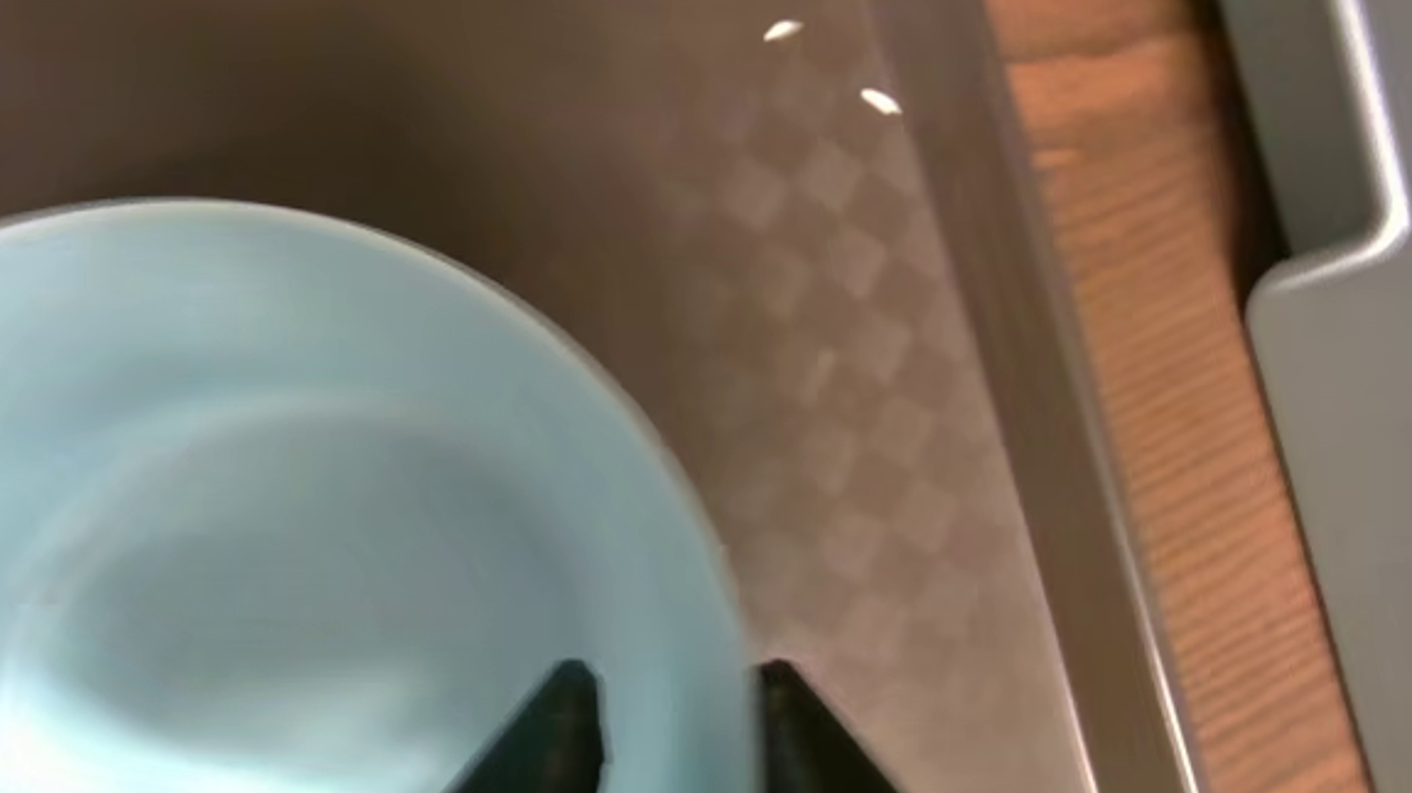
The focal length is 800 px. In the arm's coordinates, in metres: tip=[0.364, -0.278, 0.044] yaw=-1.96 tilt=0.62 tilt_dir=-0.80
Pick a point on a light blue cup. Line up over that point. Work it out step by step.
Light blue cup: pixel (281, 494)
Where the gripper would land: (607, 656)
Gap right in the image: about -0.049 m
Gap up in the image: about 0.024 m
Image right, in the arm's axes = (cos(yaw), sin(yaw)) = (cos(-1.96), sin(-1.96)) = (-0.379, -0.925)
Image up, in the arm's axes = (-sin(yaw), cos(yaw)) = (0.925, -0.379)
Move = gap right * image right + gap up * image up = -0.049 * (-0.379, -0.925) + 0.024 * (0.925, -0.379) = (0.041, 0.036) m
Target = tip + move = (0.364, -0.278) + (0.041, 0.036) = (0.405, -0.242) m
Length of the move = sqrt(0.041^2 + 0.036^2) = 0.055 m
Lined up to begin with (within 0.02 m)? 0.055 >= 0.02, so no
